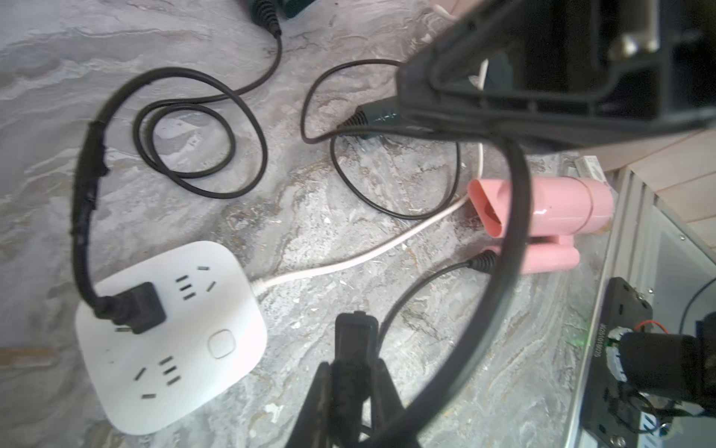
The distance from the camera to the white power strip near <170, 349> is 15.9 centimetres.
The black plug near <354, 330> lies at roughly 10.4 centimetres from the camera.
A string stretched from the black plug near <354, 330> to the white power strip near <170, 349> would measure 13.3 centimetres.
